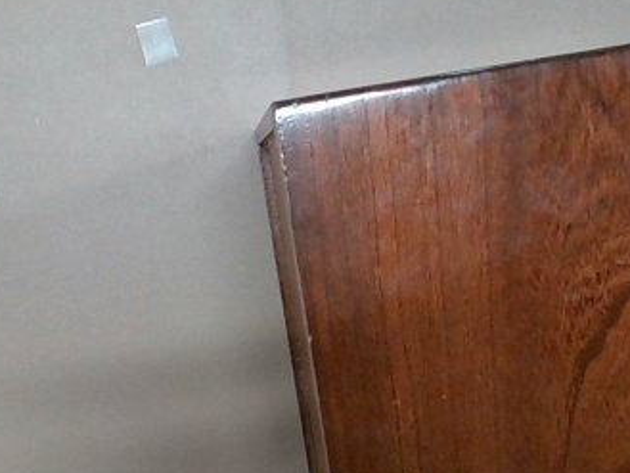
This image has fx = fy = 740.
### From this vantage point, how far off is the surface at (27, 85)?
530 mm

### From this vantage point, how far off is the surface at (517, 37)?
576 mm

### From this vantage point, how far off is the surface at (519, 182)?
368 mm

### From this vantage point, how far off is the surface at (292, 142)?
351 mm

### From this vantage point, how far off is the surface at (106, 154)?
542 mm

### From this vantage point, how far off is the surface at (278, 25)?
552 mm

